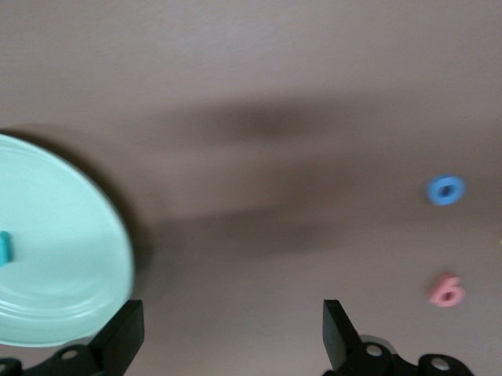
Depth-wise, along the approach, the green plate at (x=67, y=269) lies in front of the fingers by 10 cm.
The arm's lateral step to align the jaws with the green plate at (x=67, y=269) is 16 cm to the left.
